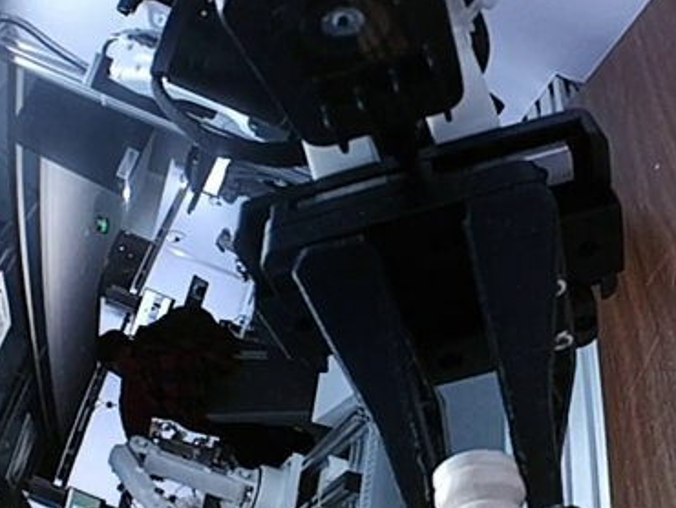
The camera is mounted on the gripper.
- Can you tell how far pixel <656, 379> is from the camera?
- 0.367 metres
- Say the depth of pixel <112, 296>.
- 3.787 metres
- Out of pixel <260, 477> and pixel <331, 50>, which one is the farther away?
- Pixel <260, 477>
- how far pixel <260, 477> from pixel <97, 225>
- 3.065 metres
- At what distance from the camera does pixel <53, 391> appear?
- 4.300 metres
